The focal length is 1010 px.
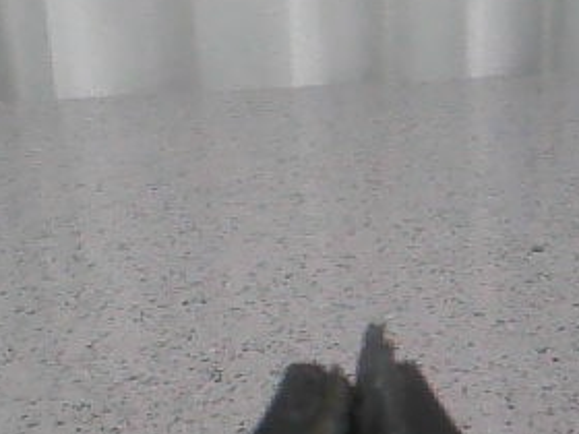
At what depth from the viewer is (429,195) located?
0.496m

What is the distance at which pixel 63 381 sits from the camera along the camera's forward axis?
34.6 cm

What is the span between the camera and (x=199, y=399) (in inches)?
12.87

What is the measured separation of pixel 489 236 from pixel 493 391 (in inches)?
5.26

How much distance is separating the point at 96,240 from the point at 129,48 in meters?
0.292

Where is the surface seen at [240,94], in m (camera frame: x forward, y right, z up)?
(0.740, -0.035, 0.090)

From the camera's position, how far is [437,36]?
2.439 feet

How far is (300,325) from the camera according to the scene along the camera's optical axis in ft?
1.220

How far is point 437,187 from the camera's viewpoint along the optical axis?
0.508 metres

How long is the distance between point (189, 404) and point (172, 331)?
5.4 cm

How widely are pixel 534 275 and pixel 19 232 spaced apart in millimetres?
241

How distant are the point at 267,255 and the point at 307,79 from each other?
0.321 metres

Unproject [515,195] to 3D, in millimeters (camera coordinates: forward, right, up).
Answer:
(487, 110, 11)

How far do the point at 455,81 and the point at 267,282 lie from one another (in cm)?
37.1

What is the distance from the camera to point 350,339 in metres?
0.357

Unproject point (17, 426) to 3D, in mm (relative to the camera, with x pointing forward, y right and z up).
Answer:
(321, -83, -65)

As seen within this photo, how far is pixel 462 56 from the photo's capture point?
0.748 m

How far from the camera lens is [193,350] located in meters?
0.359
